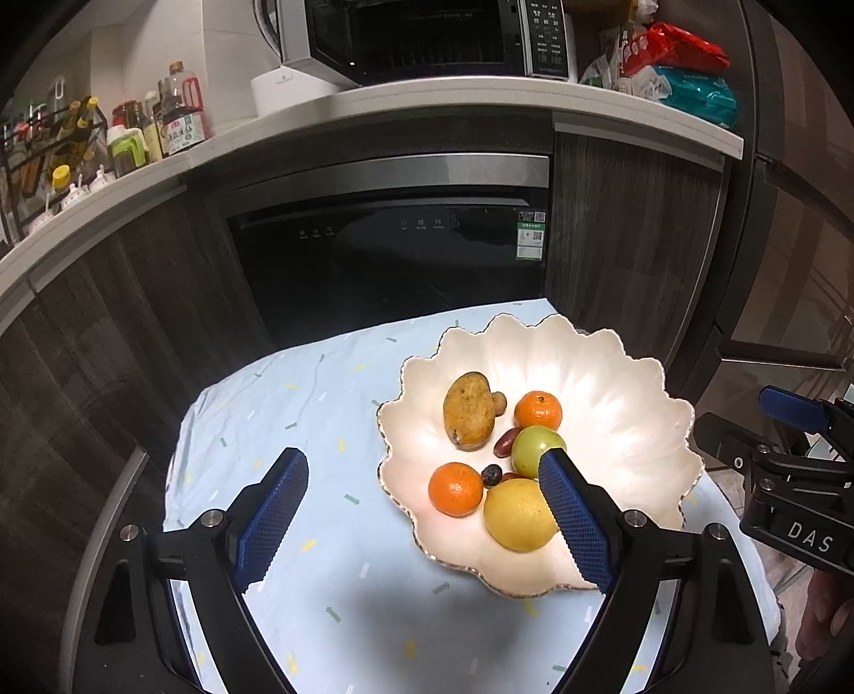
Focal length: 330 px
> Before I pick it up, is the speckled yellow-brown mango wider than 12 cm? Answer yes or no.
no
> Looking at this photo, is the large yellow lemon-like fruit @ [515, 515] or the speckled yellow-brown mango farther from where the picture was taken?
Depth comparison of the large yellow lemon-like fruit @ [515, 515] and the speckled yellow-brown mango: the farther is the speckled yellow-brown mango.
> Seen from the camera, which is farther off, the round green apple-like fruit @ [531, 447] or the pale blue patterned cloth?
Ranking the round green apple-like fruit @ [531, 447] and the pale blue patterned cloth by depth, the farther comes out as the pale blue patterned cloth.
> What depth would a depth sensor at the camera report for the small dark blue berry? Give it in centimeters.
The small dark blue berry sits 26.5 cm from the camera.
